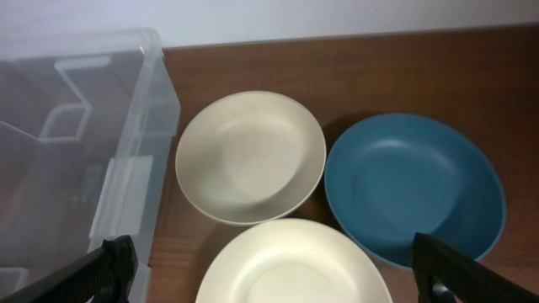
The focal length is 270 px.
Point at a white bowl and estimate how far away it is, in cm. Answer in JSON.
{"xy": [251, 151], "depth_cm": 42.2}
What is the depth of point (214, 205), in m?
0.369
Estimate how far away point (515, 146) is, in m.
0.386
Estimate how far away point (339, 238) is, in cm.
30.5
